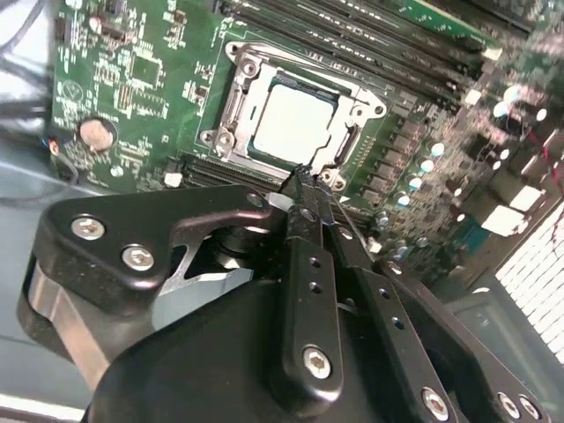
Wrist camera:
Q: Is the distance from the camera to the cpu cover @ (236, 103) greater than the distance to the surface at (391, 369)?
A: Yes.
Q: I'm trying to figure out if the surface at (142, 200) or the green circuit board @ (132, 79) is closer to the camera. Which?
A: surface at (142, 200)
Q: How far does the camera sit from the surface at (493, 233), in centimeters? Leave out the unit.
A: 24.4
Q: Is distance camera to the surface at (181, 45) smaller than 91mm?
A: No.
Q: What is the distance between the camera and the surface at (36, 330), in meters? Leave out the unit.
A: 0.077
